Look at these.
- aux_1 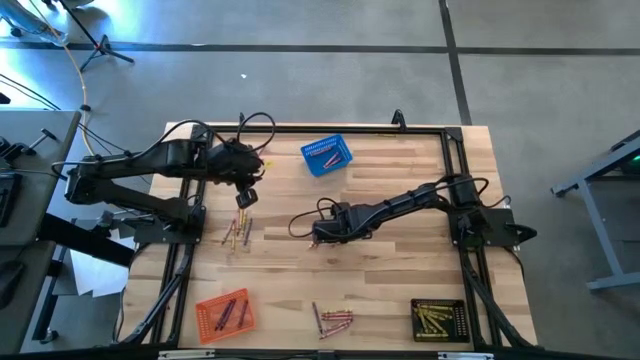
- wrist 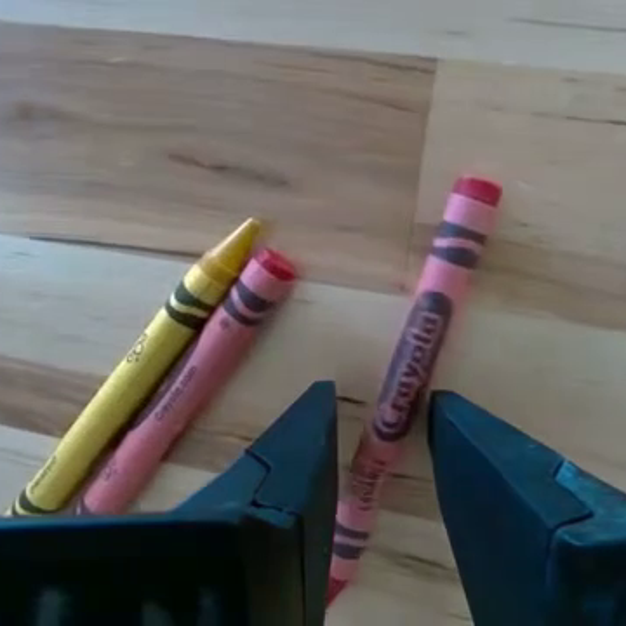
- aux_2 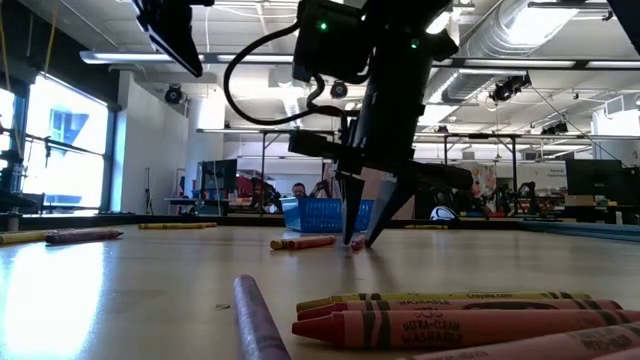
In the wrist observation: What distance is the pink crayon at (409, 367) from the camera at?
4.2 inches.

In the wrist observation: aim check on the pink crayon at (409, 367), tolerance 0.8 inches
Yes.

